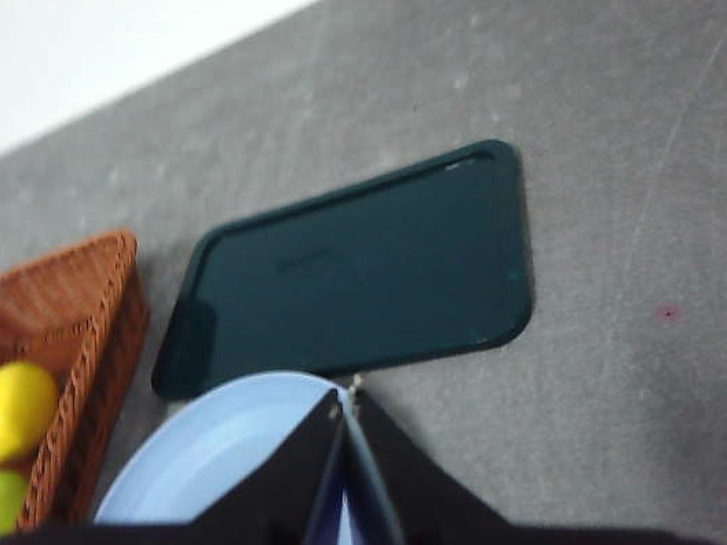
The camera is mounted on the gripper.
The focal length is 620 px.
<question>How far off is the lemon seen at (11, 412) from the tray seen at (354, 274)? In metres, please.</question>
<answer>About 0.246 metres apart.</answer>
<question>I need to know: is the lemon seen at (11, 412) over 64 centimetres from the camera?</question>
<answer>no</answer>
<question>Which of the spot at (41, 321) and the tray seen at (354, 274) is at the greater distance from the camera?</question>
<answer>The spot at (41, 321) is deeper.</answer>
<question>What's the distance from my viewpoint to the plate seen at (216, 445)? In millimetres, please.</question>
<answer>About 372 millimetres from the camera.</answer>
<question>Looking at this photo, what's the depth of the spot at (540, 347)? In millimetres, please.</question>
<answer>It's 321 millimetres away.</answer>
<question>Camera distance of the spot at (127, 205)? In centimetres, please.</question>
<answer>Its depth is about 63.2 centimetres.</answer>
